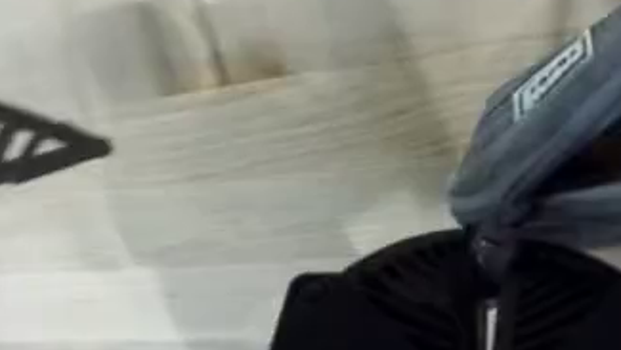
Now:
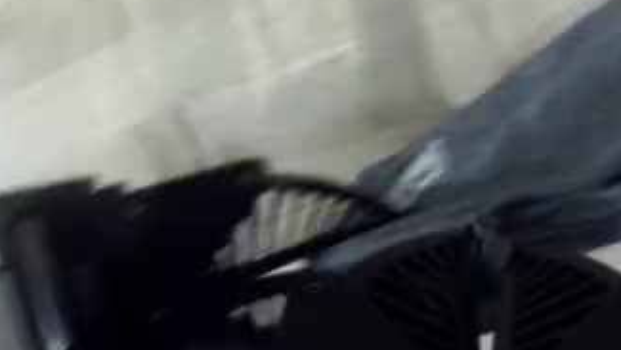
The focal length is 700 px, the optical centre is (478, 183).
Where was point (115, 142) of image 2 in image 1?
[117, 21]
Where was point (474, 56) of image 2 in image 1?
out of view
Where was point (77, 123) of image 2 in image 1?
out of view
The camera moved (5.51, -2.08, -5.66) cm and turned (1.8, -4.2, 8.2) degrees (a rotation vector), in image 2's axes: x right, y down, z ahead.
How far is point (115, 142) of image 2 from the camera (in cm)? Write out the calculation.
In image 1: (117, 21)
Lens distortion: small
With the camera's turn undone = (117, 21) rotated by (-1.8, 4.2, -8.2) degrees = (165, 96)
Disparity in x = 165 − 115 = 50 px
Pixels from centre = 165 − 478 = -313 px
Depth = (focal length × move right − pixels from centre × move ahead) ÷ disparity = (700 × 5.51 − (-313) × (-5.66)) ÷ 50 = (3857 − 1771.58) ÷ 50 = 2085.42 ÷ 50 = 41.7 cm
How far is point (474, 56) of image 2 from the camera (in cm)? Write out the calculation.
In image 1: out of view, so can't triangulate
Depth ≈ 32.4 cm
